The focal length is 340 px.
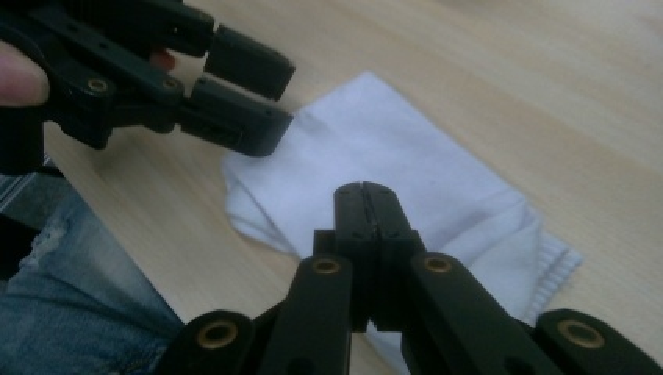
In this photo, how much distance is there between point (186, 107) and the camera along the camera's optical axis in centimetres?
13.9

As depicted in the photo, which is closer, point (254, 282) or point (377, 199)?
point (377, 199)

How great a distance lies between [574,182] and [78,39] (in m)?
0.21

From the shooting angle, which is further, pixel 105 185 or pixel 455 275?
pixel 105 185

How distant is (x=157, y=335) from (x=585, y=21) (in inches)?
11.96

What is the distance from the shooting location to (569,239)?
0.14 meters

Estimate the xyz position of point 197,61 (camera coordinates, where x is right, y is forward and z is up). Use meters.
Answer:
(-0.084, 0.214, 0.080)

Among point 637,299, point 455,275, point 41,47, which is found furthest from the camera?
point 637,299

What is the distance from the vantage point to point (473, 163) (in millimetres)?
156

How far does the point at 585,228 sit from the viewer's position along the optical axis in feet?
0.47

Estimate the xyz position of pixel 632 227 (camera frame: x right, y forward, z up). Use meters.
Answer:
(0.125, 0.140, -0.017)

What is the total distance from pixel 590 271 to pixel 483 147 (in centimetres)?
6.7

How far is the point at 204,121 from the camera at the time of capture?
144 millimetres

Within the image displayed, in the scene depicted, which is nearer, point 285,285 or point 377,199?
point 377,199

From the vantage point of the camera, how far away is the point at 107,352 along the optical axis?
0.688 feet

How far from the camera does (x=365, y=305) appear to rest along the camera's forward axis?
0.07 metres

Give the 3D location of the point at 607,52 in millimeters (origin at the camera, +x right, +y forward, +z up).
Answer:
(134, 163, 65)

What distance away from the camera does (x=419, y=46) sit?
0.608 feet

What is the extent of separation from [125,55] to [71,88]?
0.02 m

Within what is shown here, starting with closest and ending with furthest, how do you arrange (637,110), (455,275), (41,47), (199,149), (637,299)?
1. (455,275)
2. (41,47)
3. (637,299)
4. (637,110)
5. (199,149)

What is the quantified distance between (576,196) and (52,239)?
332mm

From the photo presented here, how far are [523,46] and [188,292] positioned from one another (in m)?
0.21

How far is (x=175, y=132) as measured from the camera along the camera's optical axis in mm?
202
